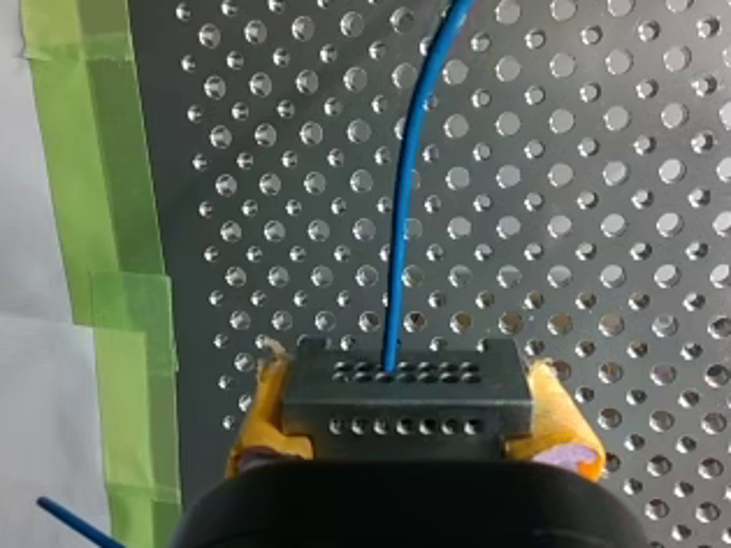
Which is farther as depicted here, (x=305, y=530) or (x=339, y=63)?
(x=339, y=63)

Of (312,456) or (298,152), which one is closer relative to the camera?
(312,456)

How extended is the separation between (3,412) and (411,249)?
0.232 metres

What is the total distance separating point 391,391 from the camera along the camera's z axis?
0.380ft

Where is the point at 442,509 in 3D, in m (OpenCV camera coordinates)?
(0.009, 0.027, 0.079)

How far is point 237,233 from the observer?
310mm

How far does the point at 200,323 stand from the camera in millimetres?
322

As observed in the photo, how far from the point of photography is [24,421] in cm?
36.3

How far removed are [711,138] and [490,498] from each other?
0.222 m

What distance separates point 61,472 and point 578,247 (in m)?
0.279

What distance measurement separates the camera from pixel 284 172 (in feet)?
0.973

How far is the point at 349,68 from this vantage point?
0.921ft

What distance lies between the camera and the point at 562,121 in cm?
26.6

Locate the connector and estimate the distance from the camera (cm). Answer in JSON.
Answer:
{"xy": [407, 381], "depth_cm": 12.1}

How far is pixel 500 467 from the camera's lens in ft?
0.277

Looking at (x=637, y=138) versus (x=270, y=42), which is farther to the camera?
(x=270, y=42)

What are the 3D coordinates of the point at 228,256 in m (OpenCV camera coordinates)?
(-0.060, -0.008, 0.311)

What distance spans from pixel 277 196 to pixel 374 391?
0.195 m

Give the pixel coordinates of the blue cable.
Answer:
(407, 191)

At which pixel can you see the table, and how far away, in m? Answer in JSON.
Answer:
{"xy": [653, 228], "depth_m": 0.265}
